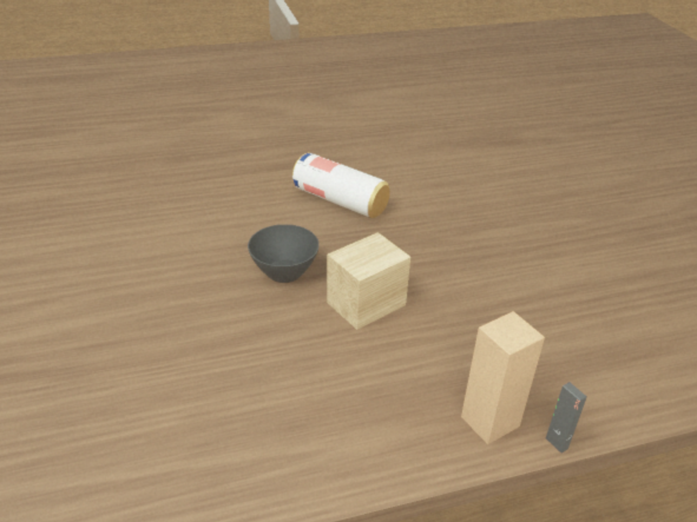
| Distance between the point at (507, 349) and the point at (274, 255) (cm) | 37.3 centimeters |
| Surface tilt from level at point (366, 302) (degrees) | 90 degrees |
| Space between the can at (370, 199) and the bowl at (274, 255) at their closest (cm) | 10.4 centimeters |
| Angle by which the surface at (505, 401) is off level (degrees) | 90 degrees |
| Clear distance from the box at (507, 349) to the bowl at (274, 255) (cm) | 25.2 centimeters |
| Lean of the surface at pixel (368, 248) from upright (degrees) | 90 degrees |
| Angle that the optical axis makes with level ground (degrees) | 38 degrees |
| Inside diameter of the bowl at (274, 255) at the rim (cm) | 8.2 centimeters |
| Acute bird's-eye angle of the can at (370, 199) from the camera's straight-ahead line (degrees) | 57 degrees |
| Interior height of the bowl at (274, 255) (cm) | 4.0 centimeters |
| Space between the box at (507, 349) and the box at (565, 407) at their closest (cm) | 2.7 centimeters |
